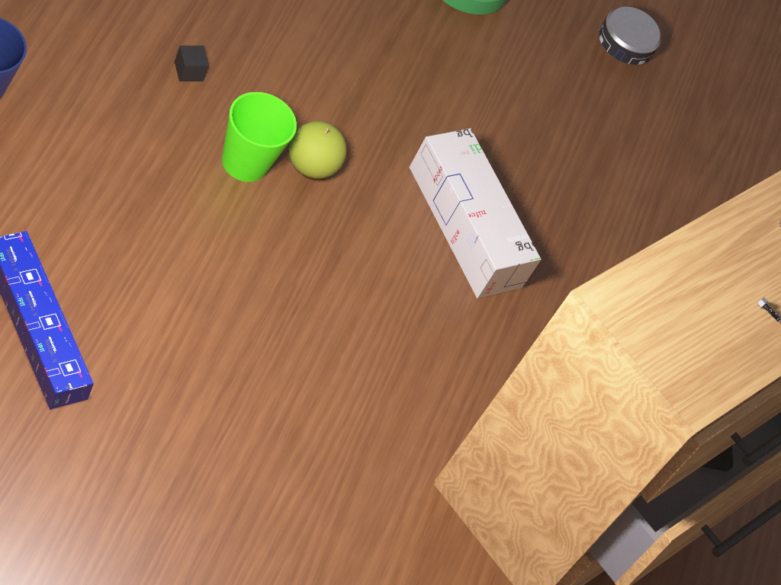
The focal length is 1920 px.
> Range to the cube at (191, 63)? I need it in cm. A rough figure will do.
243
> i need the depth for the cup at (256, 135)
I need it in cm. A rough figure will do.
241
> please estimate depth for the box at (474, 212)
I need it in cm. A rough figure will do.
239
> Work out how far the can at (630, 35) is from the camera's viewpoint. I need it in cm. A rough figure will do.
270
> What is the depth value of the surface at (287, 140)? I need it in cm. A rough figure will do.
233
